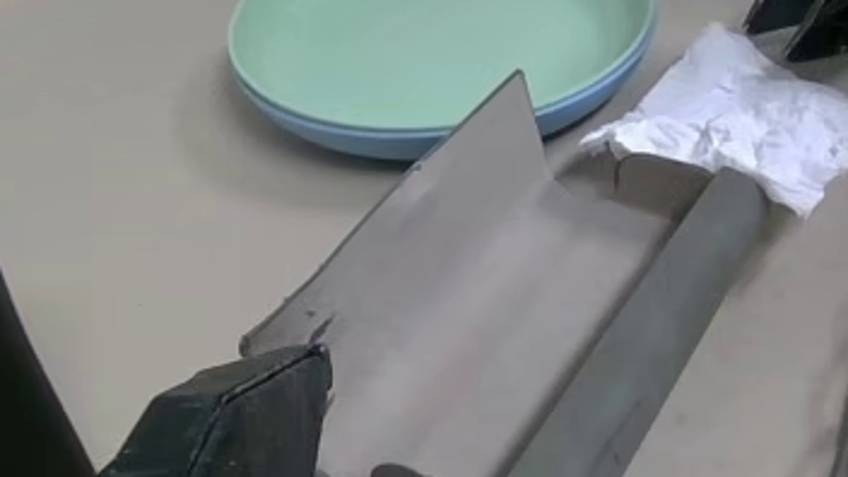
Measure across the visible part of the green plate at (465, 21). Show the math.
True size ~ 18.5 cm
Edge pixels: (229, 39), (652, 8)
Size in the image = sqrt((652 - 229)**2 + (39 - 8)**2) = 424 px
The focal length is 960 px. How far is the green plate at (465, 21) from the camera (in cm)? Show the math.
Depth = focal length * true size / size in the image = 960 * 18.5 / 424 = 41.9 cm
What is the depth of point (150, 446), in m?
0.072
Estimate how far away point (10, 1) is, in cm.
50.3
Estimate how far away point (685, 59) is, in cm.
37.1
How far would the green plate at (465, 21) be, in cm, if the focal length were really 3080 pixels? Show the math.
Depth = focal length * true size / size in the image = 3080 * 18.5 / 424 = 134.4 cm
